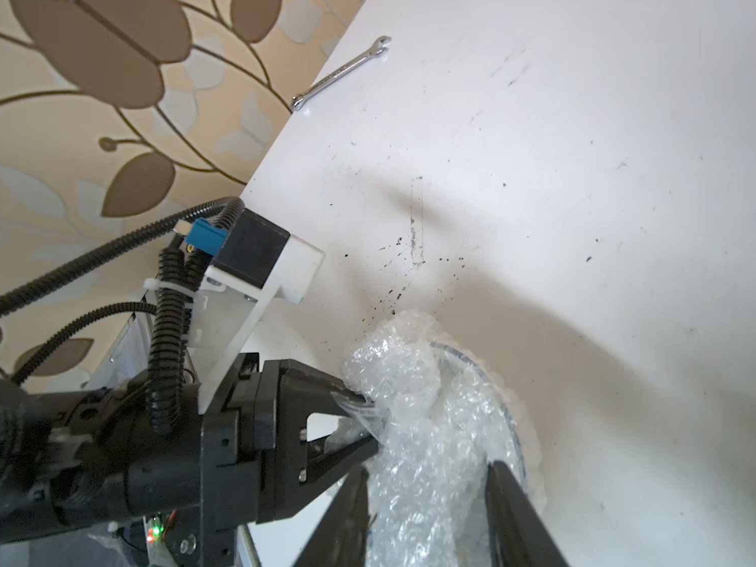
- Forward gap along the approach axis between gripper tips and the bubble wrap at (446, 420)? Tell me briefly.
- Looks like 0.062 metres.
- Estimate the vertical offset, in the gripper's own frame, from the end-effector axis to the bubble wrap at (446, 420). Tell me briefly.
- Go 0.040 metres down.
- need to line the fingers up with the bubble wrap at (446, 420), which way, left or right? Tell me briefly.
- That's right.
